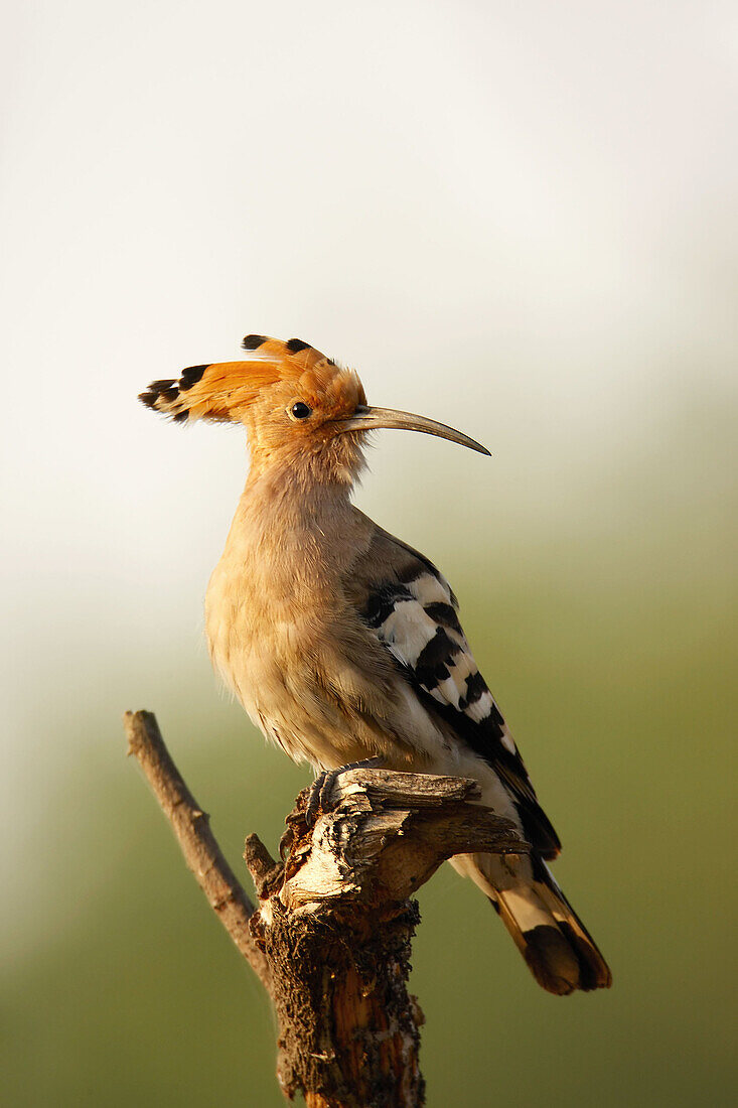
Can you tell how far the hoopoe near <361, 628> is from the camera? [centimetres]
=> It's 53.8 centimetres away.
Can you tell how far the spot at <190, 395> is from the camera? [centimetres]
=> It's 60.0 centimetres away.
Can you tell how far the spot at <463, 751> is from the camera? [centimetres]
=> It's 56.6 centimetres away.
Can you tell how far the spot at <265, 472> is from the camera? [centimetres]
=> It's 58.6 centimetres away.
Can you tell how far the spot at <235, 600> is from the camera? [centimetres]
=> It's 54.6 centimetres away.
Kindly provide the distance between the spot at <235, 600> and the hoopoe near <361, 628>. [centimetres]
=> Roughly 4.8 centimetres.
